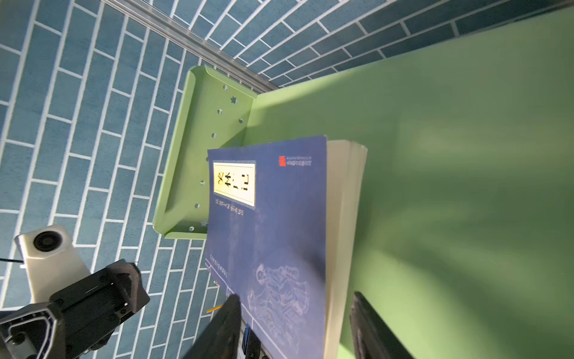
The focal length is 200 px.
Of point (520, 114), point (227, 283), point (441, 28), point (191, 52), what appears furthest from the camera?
point (191, 52)

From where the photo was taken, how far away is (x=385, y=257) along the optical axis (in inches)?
4.65

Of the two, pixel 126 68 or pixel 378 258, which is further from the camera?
pixel 126 68

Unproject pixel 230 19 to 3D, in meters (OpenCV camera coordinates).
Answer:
(-0.134, -0.346, 0.445)

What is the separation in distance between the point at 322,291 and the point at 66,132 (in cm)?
61.0

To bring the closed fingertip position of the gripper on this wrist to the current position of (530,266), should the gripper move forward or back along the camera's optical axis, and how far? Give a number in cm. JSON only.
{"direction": "back", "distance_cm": 1.7}

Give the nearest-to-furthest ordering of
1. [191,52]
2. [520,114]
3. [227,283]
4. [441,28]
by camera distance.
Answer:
1. [520,114]
2. [227,283]
3. [441,28]
4. [191,52]

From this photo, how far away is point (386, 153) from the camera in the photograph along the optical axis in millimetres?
128

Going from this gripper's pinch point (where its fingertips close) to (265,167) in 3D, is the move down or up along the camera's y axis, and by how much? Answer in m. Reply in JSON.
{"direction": "up", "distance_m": 0.062}

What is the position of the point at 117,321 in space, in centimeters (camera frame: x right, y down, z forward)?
(-19.8, 14.2, 22.9)

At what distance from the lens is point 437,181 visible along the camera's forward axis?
105 mm

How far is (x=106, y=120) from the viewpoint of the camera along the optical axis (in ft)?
1.512

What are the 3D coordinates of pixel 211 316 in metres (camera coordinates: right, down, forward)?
(-0.274, 0.409, 0.688)

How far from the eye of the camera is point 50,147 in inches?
16.33

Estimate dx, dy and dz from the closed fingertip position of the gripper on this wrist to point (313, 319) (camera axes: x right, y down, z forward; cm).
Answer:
(1.2, 1.0, 0.4)

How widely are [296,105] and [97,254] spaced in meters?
0.588

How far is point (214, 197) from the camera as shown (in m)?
0.214

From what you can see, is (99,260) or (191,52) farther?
(191,52)

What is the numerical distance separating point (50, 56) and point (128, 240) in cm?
38.9

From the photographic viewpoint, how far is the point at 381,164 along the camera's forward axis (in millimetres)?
130

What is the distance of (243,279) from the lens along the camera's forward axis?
0.163 meters

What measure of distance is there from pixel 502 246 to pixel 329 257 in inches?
2.80

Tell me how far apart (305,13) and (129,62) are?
41.6 cm

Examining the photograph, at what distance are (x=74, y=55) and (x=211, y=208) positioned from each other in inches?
19.58

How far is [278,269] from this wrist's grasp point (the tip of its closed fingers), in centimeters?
3.0

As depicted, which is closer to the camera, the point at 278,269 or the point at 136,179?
the point at 278,269

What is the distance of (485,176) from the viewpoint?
92mm
